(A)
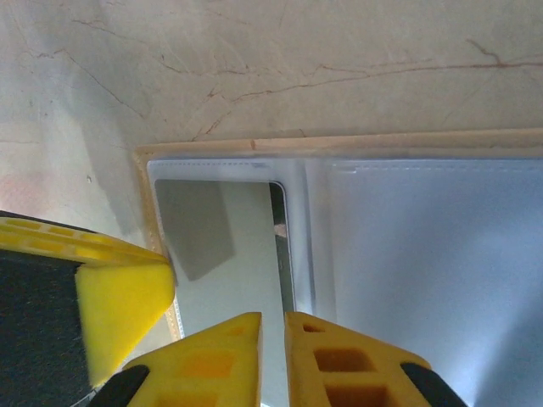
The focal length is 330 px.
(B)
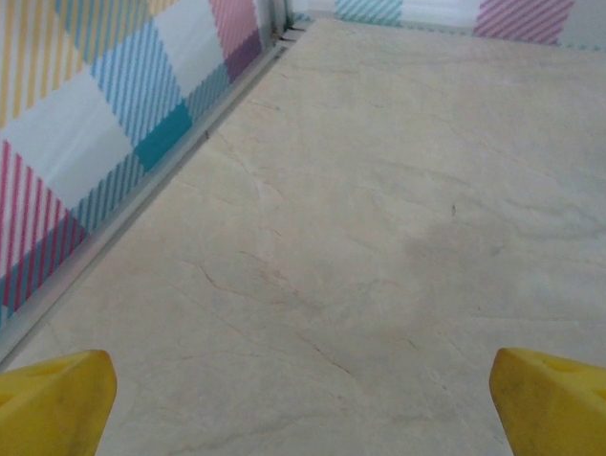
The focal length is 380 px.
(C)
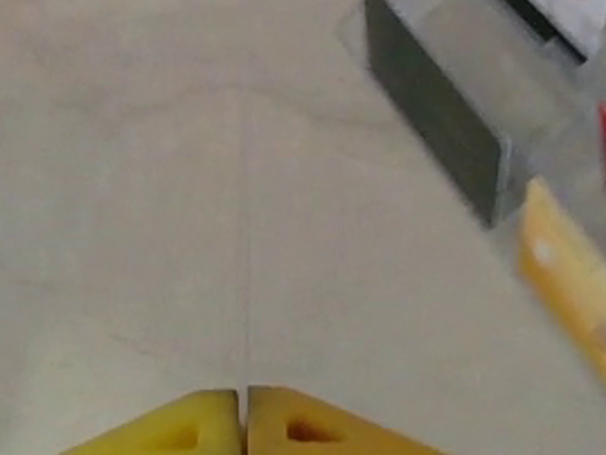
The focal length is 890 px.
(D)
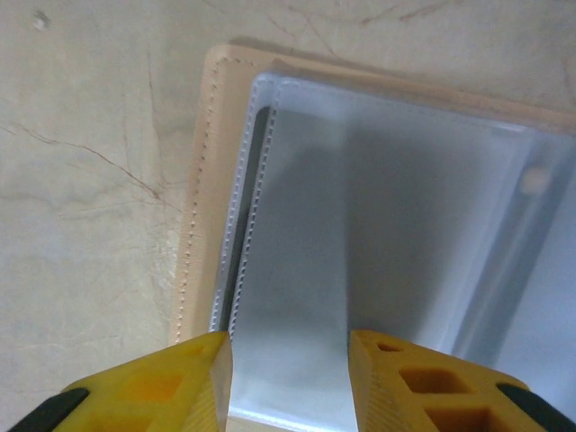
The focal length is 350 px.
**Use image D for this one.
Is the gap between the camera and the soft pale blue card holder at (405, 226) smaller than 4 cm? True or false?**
false

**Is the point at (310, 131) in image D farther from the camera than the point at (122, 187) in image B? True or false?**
false

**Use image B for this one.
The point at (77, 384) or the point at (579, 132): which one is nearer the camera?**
point at (77, 384)

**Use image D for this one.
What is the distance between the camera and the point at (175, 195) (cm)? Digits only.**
10.1

